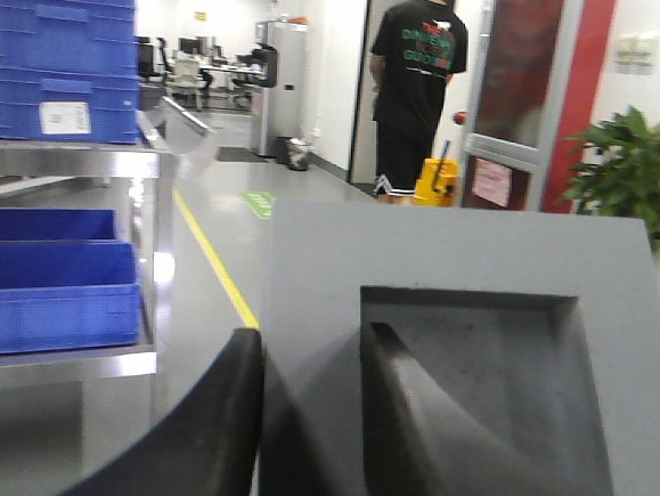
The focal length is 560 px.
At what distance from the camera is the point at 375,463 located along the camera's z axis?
0.338ft

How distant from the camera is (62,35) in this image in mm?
1214

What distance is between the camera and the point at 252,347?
0.348ft

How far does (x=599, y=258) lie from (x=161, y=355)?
136.9cm

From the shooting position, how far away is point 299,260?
0.12 meters

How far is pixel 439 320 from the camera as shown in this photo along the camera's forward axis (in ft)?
0.44

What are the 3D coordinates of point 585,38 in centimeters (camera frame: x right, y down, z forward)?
(120.4, -99.3, 268.2)

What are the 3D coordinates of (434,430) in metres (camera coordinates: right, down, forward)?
(0.014, 0.025, 0.080)

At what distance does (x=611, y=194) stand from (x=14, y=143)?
212.7 cm

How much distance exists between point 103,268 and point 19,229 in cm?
37.5

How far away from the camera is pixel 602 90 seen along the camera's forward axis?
2785 millimetres

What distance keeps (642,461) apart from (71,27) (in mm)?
1369

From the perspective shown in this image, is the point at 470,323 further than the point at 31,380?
No

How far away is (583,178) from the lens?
8.252 ft

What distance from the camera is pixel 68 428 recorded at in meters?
1.69

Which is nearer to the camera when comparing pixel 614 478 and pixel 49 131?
pixel 614 478

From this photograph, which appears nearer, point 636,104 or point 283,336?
point 283,336

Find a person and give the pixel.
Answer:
(415, 75)
